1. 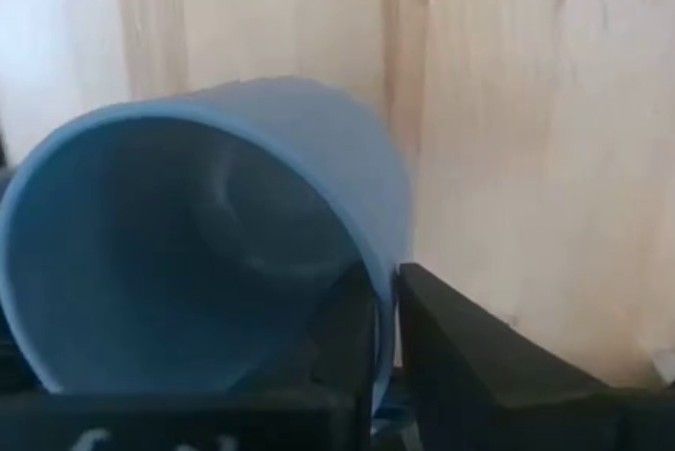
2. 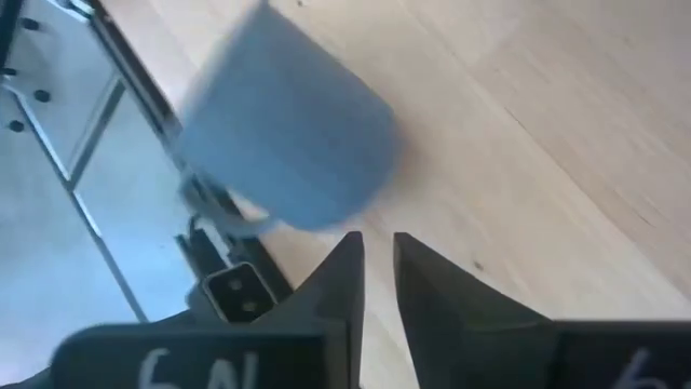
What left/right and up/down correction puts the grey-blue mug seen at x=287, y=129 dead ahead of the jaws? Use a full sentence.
The gripper is lined up with the grey-blue mug seen at x=287, y=129 once it moves 3.5 cm to the left and 3.0 cm up.
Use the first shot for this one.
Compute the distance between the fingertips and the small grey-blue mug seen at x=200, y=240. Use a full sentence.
The gap between the jaw tips and the small grey-blue mug seen at x=200, y=240 is about 7.2 cm.
